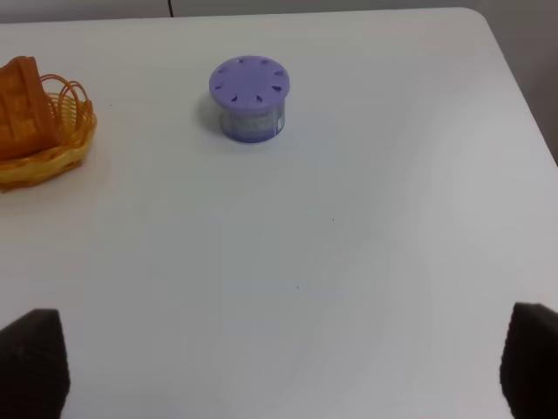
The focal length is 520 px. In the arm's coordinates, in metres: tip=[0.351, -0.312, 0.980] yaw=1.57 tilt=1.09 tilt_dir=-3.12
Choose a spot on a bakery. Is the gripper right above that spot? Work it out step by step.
Bakery: pixel (22, 105)
Going straight down, the gripper lands: below the image
Gap right in the image: about -0.236 m
Gap up in the image: about 0.321 m
Image right, in the arm's axes = (cos(yaw), sin(yaw)) = (cos(1.57), sin(1.57)) = (0.001, 1.000)
Image up, in the arm's axes = (-sin(yaw), cos(yaw)) = (-1.000, 0.001)
Move = gap right * image right + gap up * image up = -0.236 * (0.001, 1.000) + 0.321 * (-1.000, 0.001) = (-0.321, -0.236) m
New position = tip + move = (0.351, -0.312) + (-0.321, -0.236) = (0.030, -0.548) m
Distance to move = sqrt((-0.321)^2 + (-0.236)^2) = 0.398 m
Lined up (within 0.02 m)? 0.398 >= 0.02, so no
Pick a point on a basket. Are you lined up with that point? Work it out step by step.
Basket: pixel (61, 150)
Going straight down, the gripper lands: below the image
Gap right in the image: about -0.207 m
Gap up in the image: about 0.296 m
Image right, in the arm's axes = (cos(yaw), sin(yaw)) = (cos(1.57), sin(1.57)) = (0.001, 1.000)
Image up, in the arm's axes = (-sin(yaw), cos(yaw)) = (-1.000, 0.001)
Move = gap right * image right + gap up * image up = -0.207 * (0.001, 1.000) + 0.296 * (-1.000, 0.001) = (-0.296, -0.207) m
New position = tip + move = (0.351, -0.312) + (-0.296, -0.207) = (0.055, -0.519) m
Distance to move = sqrt((-0.296)^2 + (-0.207)^2) = 0.361 m
Lined up (within 0.02 m)? 0.361 >= 0.02, so no
